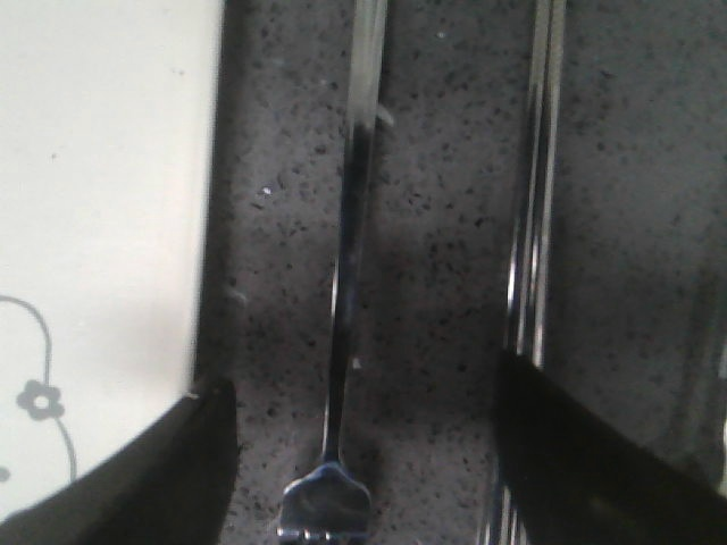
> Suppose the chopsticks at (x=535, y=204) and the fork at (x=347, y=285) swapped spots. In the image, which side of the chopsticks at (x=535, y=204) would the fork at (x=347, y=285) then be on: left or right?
right
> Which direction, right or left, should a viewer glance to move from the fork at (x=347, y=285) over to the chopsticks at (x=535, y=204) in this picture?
right
